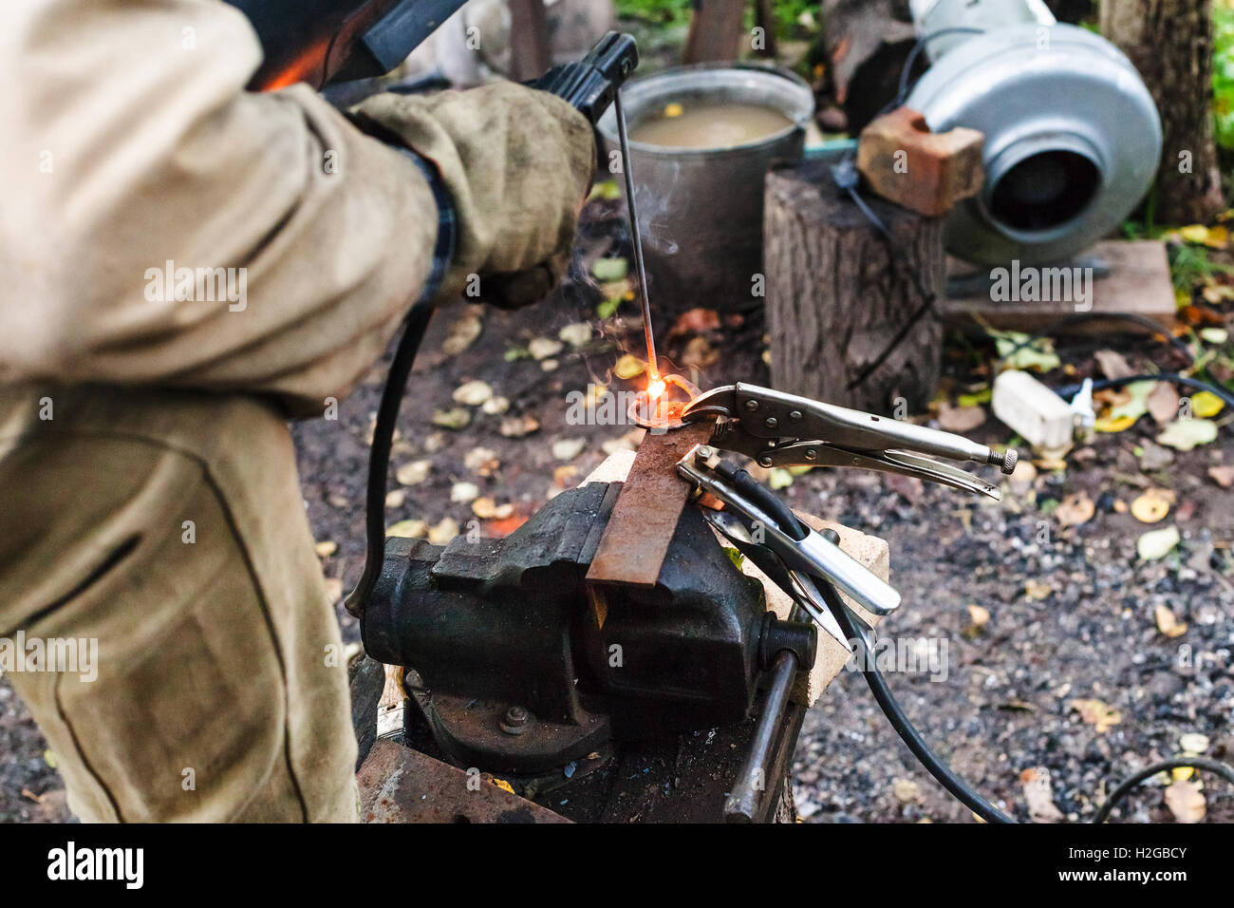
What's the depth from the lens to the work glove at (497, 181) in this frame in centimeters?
about 87 centimeters

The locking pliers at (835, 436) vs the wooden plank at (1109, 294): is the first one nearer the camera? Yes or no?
yes

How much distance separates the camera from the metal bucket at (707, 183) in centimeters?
about 216 centimeters

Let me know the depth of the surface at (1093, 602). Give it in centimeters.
about 169 centimeters

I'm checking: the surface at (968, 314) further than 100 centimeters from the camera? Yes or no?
yes

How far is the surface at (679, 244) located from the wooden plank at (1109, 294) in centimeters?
about 63 centimeters

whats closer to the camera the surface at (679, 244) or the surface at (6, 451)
the surface at (6, 451)

